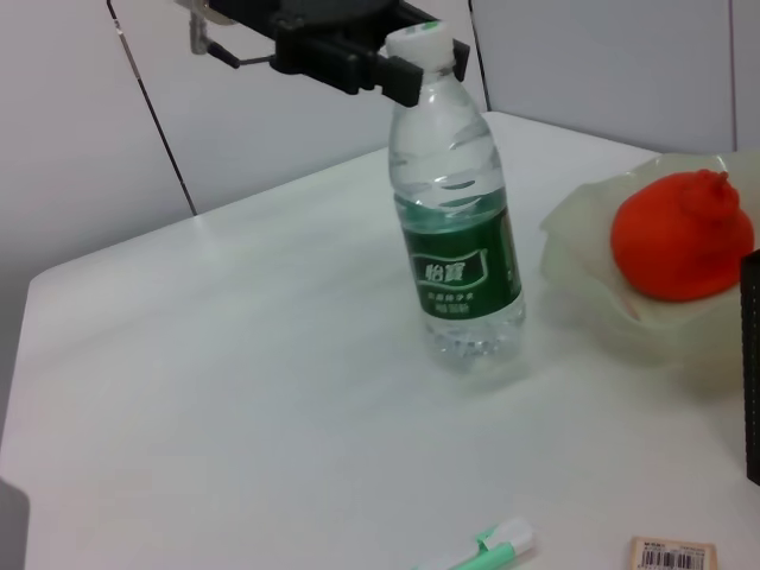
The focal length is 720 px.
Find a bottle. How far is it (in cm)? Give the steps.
Position in the image: (447, 178)
Edge pixels: (397, 205), (504, 185)
Size in pixels = sqrt((504 - 397)^2 + (205 - 185)^2) = 109 px
Physical size ≈ 6.0 cm
Distance from the camera = focal length * physical size / size in pixels = 720 * 6.0 / 109 = 39.6 cm
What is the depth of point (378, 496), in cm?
36.7
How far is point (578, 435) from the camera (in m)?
0.371
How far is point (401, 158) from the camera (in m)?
0.390
